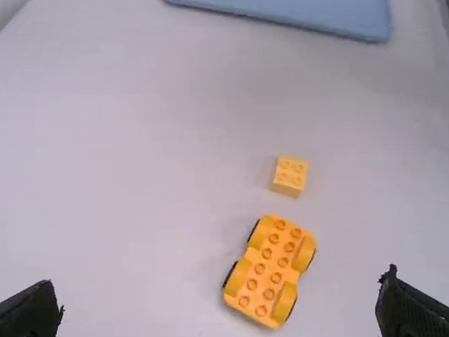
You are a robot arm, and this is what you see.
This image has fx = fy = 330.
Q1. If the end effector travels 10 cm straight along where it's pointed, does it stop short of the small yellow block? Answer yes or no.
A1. yes

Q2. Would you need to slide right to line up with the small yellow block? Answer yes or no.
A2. yes

